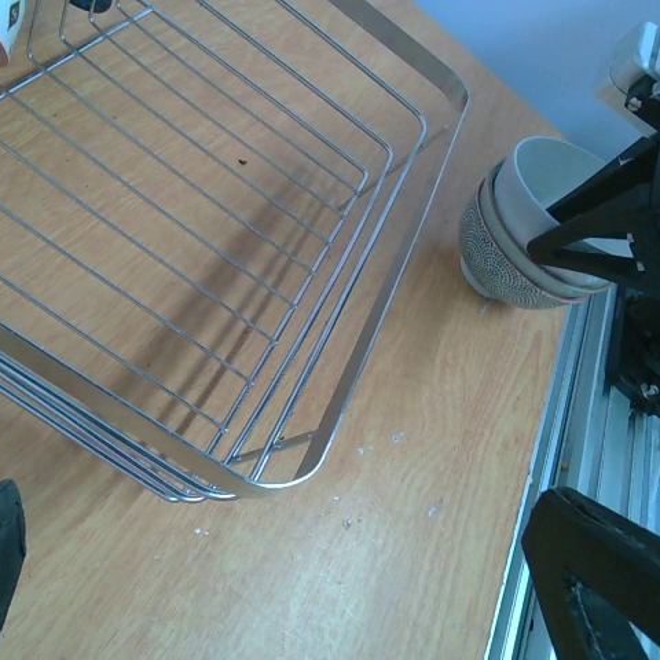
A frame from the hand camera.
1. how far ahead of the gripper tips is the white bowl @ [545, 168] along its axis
Approx. 0.355 m
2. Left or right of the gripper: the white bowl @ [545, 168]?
Right
